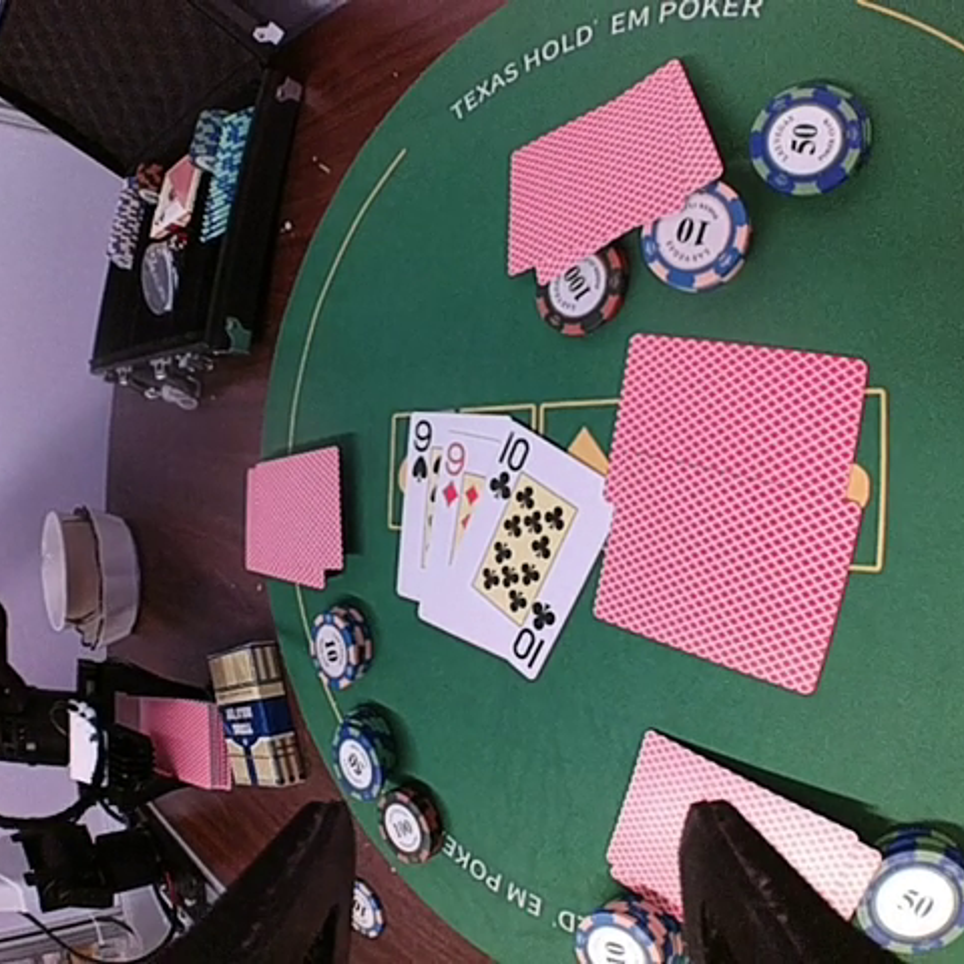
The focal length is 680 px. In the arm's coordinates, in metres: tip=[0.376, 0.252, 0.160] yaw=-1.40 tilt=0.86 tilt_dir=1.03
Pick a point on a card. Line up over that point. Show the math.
Card: at (543, 521)
Where the gripper would land: (808, 677)
Gap right in the picture ≈ -0.104 m
Gap up in the picture ≈ 0.056 m
Picture right, in the arm's axes = (cos(yaw), sin(yaw)) = (cos(-1.40), sin(-1.40)) = (0.170, -0.985)
Picture up, in the arm's axes = (-sin(yaw), cos(yaw)) = (0.985, 0.170)
Move = gap right * picture right + gap up * picture up = -0.104 * (0.170, -0.985) + 0.056 * (0.985, 0.170) = (0.037, 0.112) m
Goal = tip + move = (0.376, 0.252) + (0.037, 0.112) = (0.413, 0.364) m
Length of the move = sqrt(0.037^2 + 0.112^2) = 0.118 m
Lined up already (within 0.02 m)? 0.118 >= 0.02, so no
